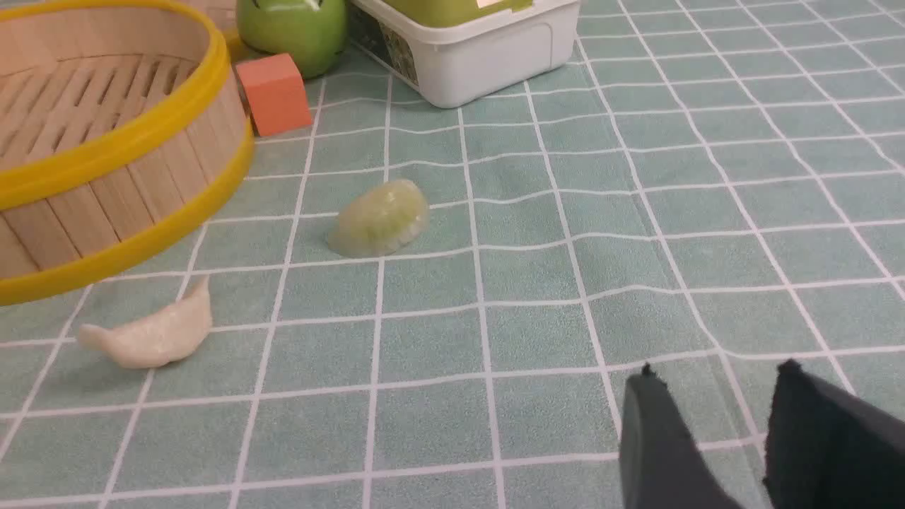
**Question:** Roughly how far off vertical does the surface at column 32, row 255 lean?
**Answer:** About 1 deg.

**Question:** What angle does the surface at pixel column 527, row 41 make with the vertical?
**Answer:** About 9 deg.

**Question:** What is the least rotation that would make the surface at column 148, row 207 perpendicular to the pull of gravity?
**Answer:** About 88 deg.

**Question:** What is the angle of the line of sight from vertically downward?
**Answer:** About 48 deg.

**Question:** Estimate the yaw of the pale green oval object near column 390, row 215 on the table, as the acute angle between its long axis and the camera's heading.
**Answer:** About 69 deg.

